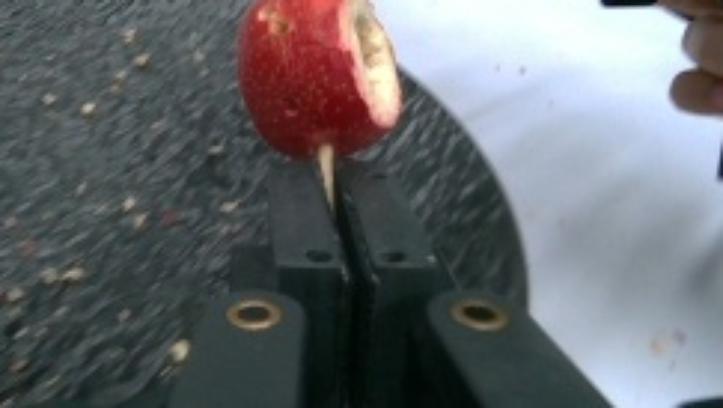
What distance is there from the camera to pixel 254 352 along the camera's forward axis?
0.215ft

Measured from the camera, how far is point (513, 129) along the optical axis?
298 millimetres

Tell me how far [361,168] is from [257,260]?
2.6 cm

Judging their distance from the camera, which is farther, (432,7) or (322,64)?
(432,7)

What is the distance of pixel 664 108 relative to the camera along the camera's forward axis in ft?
1.195

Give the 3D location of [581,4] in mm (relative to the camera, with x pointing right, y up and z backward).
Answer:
(140, 129, -437)

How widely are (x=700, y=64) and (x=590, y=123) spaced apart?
119mm

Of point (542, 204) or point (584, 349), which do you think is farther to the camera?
point (542, 204)

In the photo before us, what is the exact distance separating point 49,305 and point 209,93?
0.337 ft

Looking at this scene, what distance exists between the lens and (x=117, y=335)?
150 millimetres

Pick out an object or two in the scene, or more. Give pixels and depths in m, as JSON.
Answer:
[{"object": "plate", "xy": [1, 221], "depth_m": 0.159}, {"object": "skewer stick", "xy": [328, 177], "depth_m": 0.106}]

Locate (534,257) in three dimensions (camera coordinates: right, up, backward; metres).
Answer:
(0.060, -0.019, -0.243)

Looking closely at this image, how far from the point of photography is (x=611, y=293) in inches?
9.59

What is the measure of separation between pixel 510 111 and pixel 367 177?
221 millimetres

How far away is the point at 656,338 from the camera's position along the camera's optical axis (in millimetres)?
235

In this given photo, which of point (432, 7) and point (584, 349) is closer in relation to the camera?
point (584, 349)

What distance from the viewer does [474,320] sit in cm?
7.6

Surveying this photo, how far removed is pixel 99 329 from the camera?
149 millimetres
